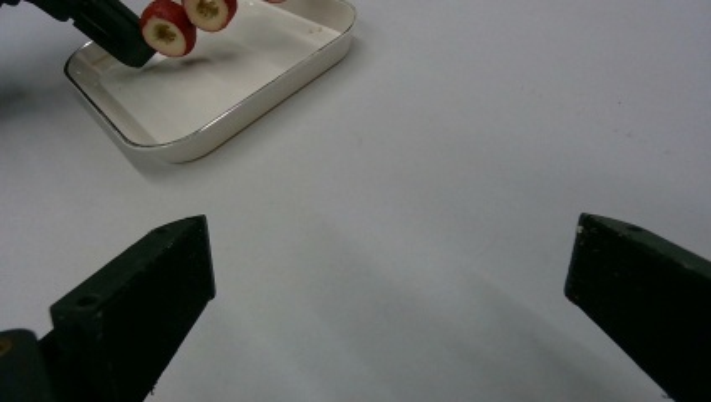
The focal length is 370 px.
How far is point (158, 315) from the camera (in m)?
0.068
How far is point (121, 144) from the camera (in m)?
0.202
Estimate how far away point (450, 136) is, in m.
0.170
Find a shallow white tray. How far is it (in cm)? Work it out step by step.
Pixel: (171, 106)
Edges: (94, 114), (350, 43)
Size in pixels = sqrt((350 - 94)^2 + (114 - 43)^2) = 266 px
Real size ≈ 14.4 cm
Distance from the camera = focal length * real size / size in pixels = 370 * 14.4 / 266 = 20.0 cm
